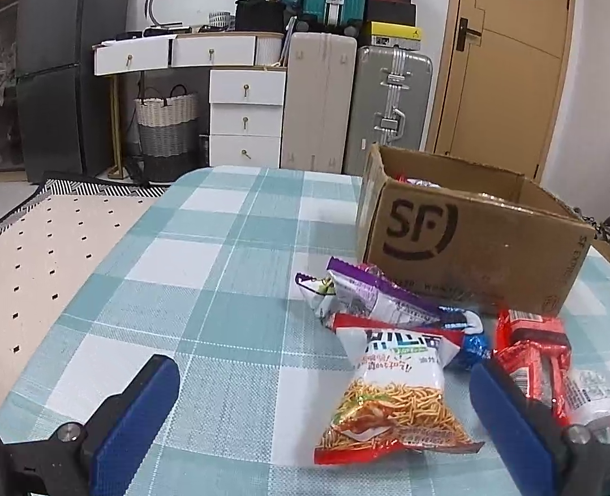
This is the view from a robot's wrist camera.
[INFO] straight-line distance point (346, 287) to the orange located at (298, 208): Not in view.
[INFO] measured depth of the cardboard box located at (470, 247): 25 centimeters.
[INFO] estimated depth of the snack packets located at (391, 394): 16 centimeters.
